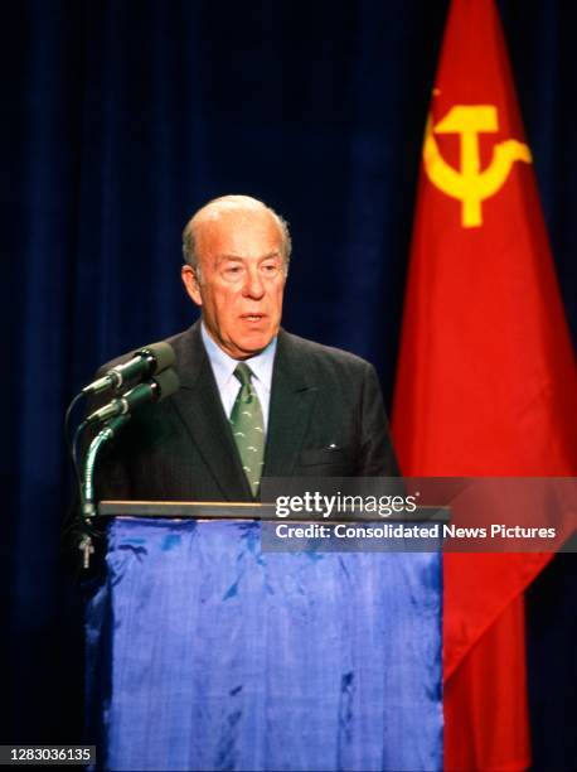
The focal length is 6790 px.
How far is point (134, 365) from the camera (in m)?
9.480
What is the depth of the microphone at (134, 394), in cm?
946.9
